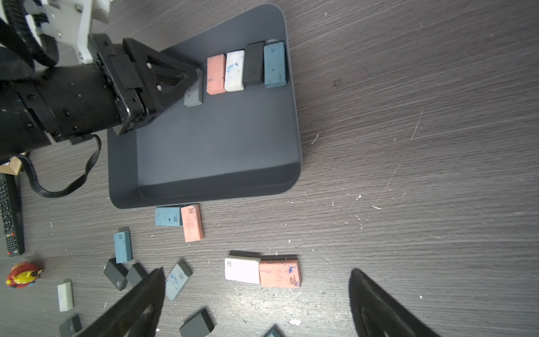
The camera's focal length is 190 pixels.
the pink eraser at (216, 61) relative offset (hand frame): left 2.4 inches / up 3.7 inches / forward 8.5 inches
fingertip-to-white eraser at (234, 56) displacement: left 1.4 inches / up 3.9 inches / forward 8.2 inches
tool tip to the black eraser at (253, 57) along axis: 7.8 inches
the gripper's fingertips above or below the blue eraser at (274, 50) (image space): below
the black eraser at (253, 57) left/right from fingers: left 0.5 inches
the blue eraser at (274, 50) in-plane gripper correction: right 0.5 inches / up 4.1 inches
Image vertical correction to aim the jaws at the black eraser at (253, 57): up
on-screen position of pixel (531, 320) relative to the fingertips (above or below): below
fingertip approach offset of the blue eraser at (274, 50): 7.6 inches
